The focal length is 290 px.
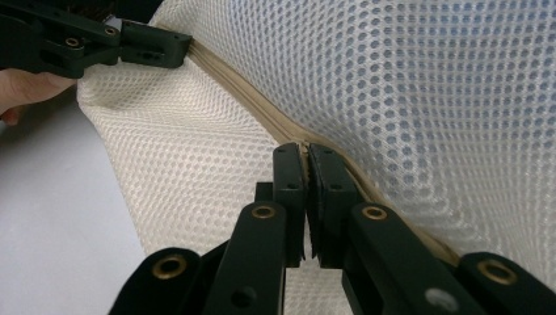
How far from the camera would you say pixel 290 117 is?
0.130 metres

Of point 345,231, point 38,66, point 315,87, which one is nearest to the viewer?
point 345,231

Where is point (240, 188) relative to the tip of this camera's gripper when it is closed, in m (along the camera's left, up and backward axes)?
(0.025, -0.005, -0.014)

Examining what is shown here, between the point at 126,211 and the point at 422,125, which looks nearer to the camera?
the point at 422,125

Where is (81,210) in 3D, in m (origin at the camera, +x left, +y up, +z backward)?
(0.119, -0.032, -0.173)

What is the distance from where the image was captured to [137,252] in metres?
0.154

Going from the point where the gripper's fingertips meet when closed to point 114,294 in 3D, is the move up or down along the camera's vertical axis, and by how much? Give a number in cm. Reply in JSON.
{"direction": "down", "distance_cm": 6.3}

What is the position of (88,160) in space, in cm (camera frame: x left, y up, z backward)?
(12.3, -0.2, -18.5)

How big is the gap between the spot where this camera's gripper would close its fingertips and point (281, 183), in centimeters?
3.2

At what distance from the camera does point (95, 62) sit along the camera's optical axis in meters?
0.159

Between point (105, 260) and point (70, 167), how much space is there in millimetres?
72

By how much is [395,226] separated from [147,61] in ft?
0.575

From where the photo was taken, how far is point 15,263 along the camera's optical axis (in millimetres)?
171

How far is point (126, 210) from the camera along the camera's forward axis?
0.165m

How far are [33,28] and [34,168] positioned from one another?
3.95 inches

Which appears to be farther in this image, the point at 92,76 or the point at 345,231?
the point at 92,76

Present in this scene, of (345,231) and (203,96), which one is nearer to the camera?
(345,231)

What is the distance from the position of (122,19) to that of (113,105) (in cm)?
6.7

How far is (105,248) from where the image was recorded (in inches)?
6.27

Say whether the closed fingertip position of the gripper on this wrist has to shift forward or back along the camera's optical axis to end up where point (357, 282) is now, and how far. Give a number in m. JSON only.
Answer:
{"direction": "back", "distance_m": 0.042}

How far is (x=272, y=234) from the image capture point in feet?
0.208

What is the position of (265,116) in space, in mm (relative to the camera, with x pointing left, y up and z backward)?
(6, 21, -143)

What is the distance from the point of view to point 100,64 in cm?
16.7

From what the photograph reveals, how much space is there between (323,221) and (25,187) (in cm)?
21.3

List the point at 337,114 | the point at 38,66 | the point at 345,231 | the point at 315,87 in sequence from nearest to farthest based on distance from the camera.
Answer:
the point at 345,231, the point at 337,114, the point at 315,87, the point at 38,66

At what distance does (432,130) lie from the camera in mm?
112

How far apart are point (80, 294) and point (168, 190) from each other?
8.2 cm
